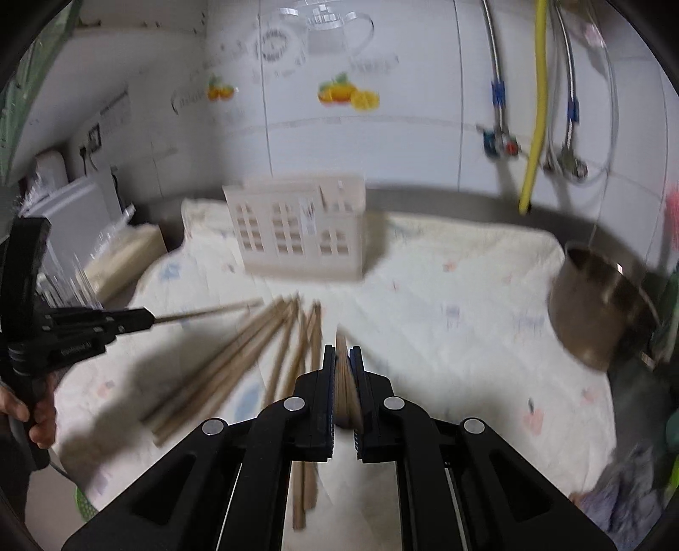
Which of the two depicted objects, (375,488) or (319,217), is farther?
(319,217)

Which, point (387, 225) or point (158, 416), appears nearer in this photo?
point (158, 416)

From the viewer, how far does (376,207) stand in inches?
16.18

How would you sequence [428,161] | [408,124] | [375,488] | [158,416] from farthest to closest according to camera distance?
[428,161]
[408,124]
[158,416]
[375,488]

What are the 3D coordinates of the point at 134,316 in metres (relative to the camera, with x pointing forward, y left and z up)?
(0.180, 0.183, -0.026)

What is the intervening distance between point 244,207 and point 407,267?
25.4 centimetres

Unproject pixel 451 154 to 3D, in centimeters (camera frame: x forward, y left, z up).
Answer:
(35.2, -18.1, 21.5)

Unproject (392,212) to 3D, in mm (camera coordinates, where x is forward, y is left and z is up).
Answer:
(409, -88, 123)

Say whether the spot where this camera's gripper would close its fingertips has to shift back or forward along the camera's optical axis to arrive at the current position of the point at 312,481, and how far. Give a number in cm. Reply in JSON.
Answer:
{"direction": "forward", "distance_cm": 2.6}

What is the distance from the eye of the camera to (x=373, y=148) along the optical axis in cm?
37.9

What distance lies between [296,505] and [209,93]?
0.620m

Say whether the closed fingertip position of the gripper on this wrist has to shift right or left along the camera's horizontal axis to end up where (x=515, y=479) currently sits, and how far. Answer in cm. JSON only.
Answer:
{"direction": "right", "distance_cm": 4.0}

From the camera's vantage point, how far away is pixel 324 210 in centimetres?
30.7

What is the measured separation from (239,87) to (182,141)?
7.21 inches

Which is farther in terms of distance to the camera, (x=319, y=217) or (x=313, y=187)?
(x=319, y=217)

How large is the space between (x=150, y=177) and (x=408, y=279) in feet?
2.131

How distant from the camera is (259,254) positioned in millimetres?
372

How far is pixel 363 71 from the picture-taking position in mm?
302

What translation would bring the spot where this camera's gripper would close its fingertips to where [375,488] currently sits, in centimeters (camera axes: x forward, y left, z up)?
(2.0, -2.6, -11.1)

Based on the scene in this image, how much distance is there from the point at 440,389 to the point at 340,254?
210mm

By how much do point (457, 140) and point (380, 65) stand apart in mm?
172

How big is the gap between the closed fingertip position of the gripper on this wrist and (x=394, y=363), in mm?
138

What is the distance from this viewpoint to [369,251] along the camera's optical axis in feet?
1.411

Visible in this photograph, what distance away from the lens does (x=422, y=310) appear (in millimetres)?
313

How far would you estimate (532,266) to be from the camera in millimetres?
356

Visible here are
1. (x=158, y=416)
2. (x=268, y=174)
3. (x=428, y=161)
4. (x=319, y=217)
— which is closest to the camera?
(x=158, y=416)

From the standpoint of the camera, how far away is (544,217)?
0.337 m
